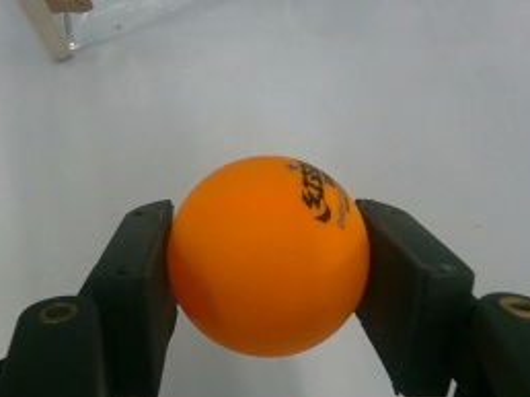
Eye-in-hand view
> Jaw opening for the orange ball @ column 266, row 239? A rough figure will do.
4 cm.
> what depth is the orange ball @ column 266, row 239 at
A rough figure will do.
8 cm.
